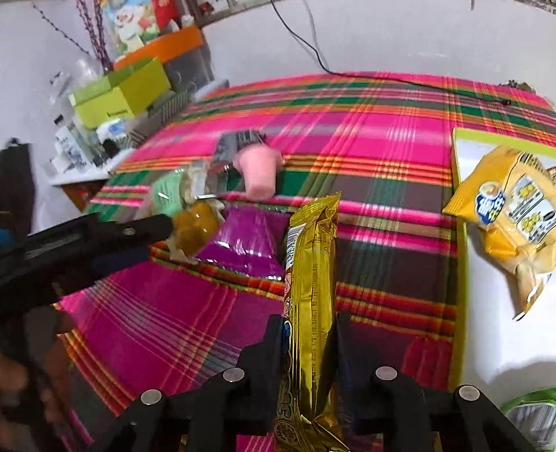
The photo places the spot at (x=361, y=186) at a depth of 23.1 centimeters.
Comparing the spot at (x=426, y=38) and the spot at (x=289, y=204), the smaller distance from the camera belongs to the spot at (x=289, y=204).
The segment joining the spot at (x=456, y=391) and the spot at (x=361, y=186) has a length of 19.4 centimeters.
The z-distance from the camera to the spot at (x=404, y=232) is 18.4 centimeters.
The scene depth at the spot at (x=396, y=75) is 42.3 centimeters.
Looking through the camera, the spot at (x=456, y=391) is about 5.7 centimeters away.
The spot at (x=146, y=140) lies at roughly 58.1 centimeters from the camera.
